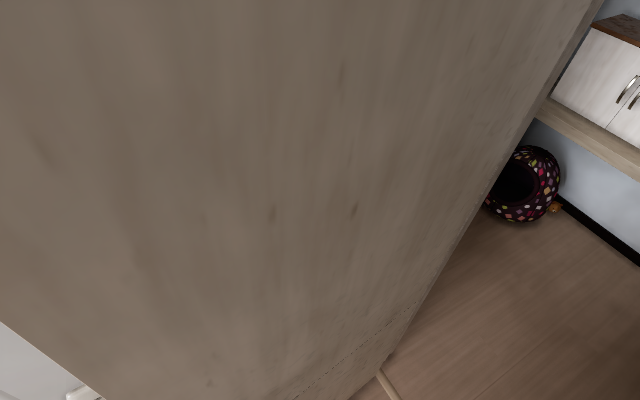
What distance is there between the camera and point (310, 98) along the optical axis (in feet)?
0.942

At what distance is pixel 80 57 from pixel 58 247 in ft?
0.411

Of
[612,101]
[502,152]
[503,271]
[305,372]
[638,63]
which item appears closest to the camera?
[502,152]

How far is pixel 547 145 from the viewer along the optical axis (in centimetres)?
250.2

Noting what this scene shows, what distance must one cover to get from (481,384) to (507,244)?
3.056 ft

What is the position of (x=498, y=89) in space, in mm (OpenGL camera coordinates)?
(245, 152, -502)

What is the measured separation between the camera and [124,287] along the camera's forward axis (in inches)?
11.51

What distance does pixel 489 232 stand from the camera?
2370mm

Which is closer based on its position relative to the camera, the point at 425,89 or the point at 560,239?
the point at 425,89

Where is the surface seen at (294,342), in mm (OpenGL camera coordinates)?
(-45, -254, -651)

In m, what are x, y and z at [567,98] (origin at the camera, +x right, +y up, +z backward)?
(1.369, 0.562, -2.019)

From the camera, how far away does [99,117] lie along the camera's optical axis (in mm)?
197

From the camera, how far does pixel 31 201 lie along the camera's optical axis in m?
0.203

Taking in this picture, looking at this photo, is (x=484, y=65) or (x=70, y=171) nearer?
(x=70, y=171)

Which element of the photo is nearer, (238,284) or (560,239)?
(238,284)

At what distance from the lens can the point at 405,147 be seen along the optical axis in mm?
440

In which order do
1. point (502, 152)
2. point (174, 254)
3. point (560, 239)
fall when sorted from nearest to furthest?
point (174, 254) → point (502, 152) → point (560, 239)

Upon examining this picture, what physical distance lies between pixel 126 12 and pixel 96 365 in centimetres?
31.1

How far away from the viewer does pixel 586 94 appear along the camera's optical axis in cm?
193.3

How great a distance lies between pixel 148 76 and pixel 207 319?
11.44 inches

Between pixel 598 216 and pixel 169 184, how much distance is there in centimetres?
286.7

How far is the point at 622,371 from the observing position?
182.3cm

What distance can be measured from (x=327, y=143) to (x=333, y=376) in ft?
3.101
